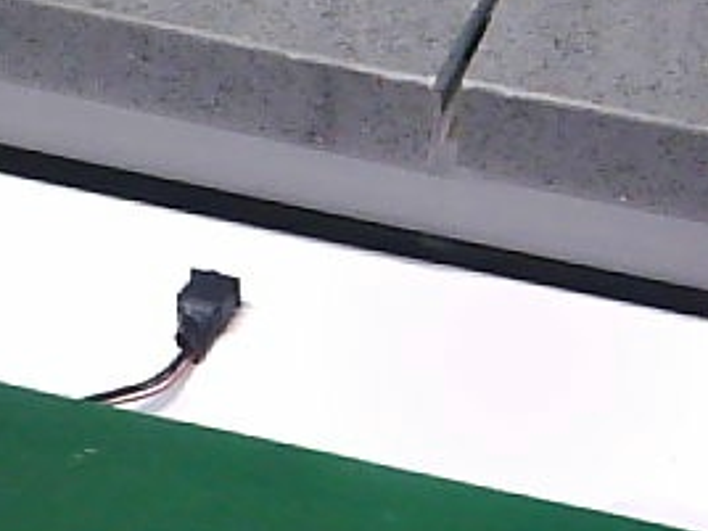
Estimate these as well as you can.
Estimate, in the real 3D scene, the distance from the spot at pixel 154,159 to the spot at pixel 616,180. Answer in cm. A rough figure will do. About 20 centimetres apart.
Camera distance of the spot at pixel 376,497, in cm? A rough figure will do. I'd estimate 37 centimetres.
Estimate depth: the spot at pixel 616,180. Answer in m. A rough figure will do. Looks like 0.50 metres.
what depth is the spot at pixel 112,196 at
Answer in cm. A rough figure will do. The depth is 60 centimetres.
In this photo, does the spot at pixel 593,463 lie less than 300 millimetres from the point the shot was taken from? No
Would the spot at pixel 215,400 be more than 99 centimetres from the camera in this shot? No
